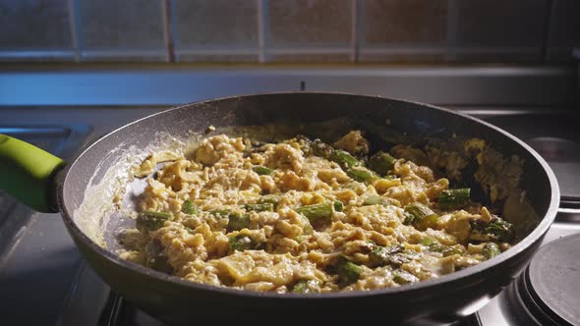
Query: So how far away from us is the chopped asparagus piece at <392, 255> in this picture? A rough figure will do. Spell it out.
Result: forty-seven centimetres
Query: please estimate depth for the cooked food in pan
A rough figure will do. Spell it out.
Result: fifty-two centimetres
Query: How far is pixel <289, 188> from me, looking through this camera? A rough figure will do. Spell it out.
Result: fifty-six centimetres
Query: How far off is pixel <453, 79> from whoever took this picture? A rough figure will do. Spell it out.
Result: seventy centimetres
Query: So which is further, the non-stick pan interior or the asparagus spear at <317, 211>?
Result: the non-stick pan interior
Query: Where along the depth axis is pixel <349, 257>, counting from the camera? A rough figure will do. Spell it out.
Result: forty-seven centimetres
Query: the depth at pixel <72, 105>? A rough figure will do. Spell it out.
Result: seventy-two centimetres
